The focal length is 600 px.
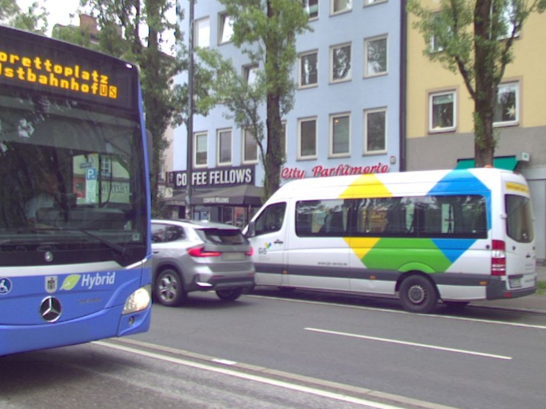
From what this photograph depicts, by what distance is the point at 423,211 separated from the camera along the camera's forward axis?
440 inches

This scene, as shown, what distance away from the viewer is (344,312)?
11375 mm

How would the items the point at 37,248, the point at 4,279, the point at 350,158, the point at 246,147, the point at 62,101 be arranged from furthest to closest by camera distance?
the point at 246,147 → the point at 350,158 → the point at 62,101 → the point at 37,248 → the point at 4,279

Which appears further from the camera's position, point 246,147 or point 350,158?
point 246,147

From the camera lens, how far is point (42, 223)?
547cm

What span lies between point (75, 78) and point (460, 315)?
7966 millimetres

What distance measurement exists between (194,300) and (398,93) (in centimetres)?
1594

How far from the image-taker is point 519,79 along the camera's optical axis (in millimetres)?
21170

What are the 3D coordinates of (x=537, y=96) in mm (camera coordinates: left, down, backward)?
(-8906, -3539, -20784)

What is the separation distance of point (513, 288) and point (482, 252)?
760mm

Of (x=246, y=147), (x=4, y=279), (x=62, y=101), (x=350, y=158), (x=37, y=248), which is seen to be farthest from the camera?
(x=246, y=147)

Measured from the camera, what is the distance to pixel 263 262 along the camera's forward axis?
10.7 m

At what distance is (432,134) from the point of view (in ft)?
75.8

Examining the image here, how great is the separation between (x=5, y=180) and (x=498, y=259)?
7652 mm

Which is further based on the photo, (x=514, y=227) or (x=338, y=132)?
(x=338, y=132)

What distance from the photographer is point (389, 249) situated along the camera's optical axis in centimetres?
1136

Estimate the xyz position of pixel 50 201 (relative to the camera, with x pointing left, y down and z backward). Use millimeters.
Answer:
(2486, -35, -6618)

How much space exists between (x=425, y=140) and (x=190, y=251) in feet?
48.4

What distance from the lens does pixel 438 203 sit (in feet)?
35.7

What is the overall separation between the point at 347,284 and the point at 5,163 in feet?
23.5

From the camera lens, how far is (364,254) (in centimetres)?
1164

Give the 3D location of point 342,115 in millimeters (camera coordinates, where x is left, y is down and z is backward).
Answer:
(-2918, -3682, -25761)

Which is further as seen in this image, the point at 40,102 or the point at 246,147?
the point at 246,147
